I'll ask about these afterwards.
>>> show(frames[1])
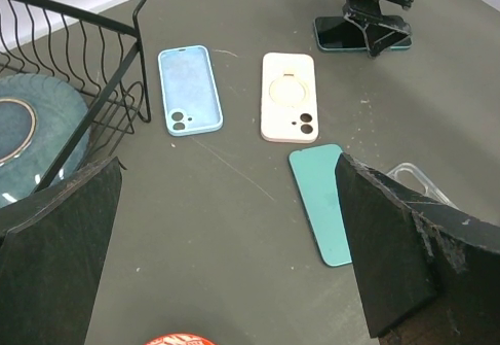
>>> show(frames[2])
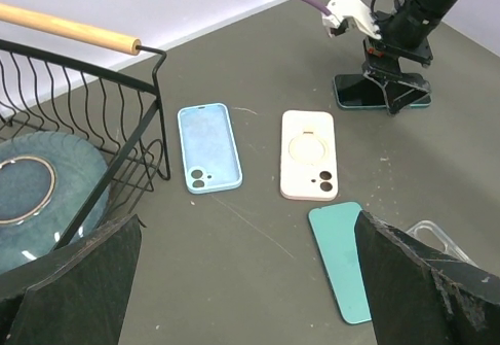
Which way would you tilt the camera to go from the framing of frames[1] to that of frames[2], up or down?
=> Up.
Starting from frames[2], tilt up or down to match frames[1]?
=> Down.
